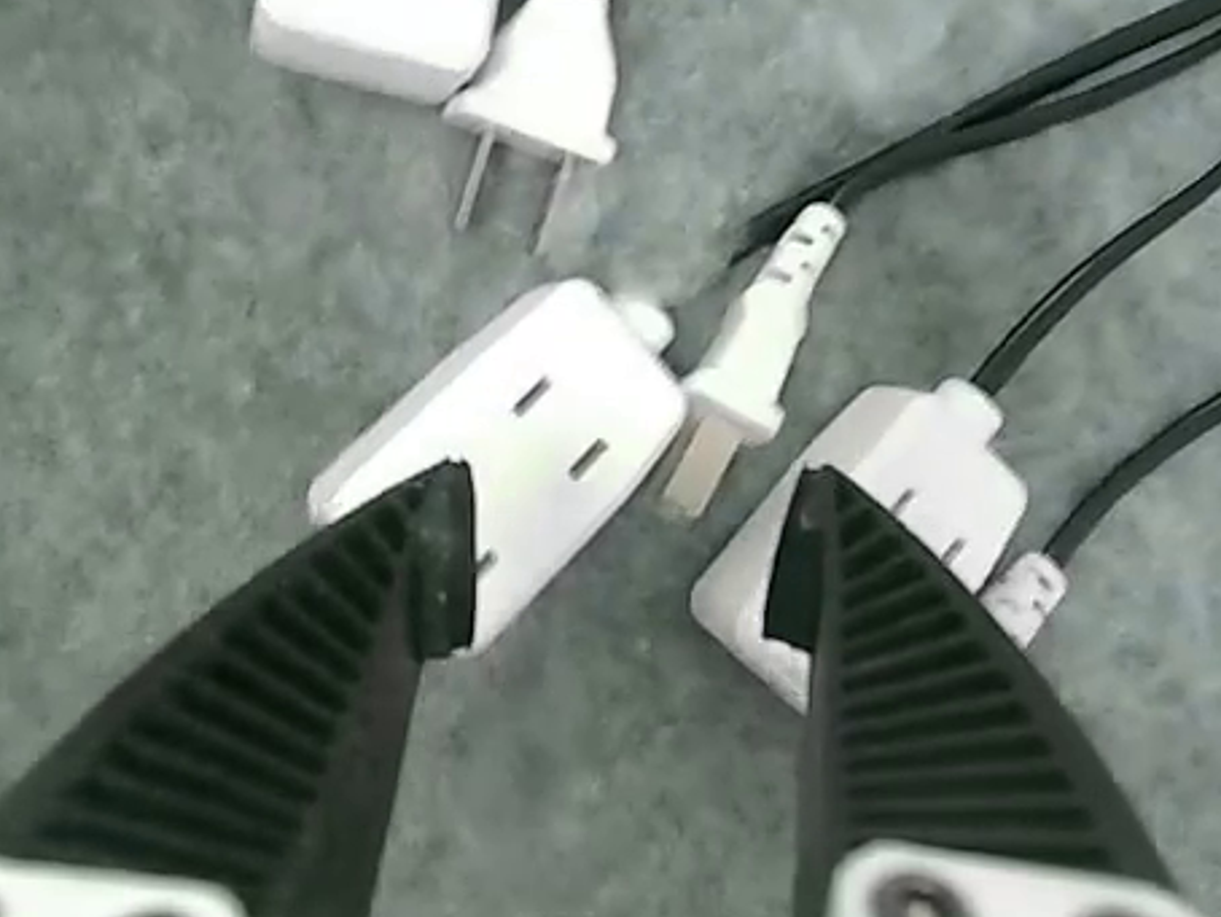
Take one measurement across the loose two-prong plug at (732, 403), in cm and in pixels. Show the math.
Real span ≈ 4.8 cm
Edge pixels: (696, 515), (791, 223)
Span in the image = √((791 − 696)² + (515 − 223)²) = 307 px
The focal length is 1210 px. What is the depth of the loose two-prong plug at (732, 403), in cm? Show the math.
Distance = focal length × real span / span in the image = 1210 × 4.8 / 307 = 18.9 cm
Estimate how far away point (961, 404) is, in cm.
18.7
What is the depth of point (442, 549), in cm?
11.5
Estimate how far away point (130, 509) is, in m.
0.167
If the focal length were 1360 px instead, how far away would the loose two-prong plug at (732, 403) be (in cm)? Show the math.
Distance = focal length × real span / span in the image = 1360 × 4.8 / 307 = 21.3 cm
